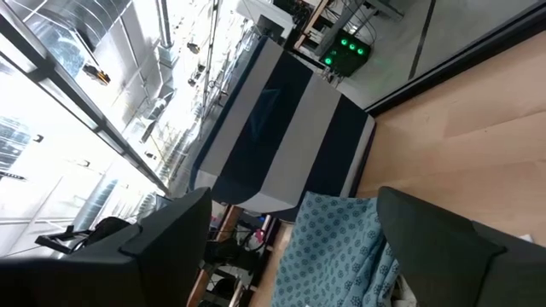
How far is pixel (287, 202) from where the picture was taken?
436 millimeters

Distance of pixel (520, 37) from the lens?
298 millimeters

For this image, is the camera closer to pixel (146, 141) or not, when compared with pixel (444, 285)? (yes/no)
no

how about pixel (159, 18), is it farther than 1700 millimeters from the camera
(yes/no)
yes

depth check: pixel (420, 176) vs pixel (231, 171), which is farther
pixel (231, 171)

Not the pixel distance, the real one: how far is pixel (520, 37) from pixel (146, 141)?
5601 millimeters

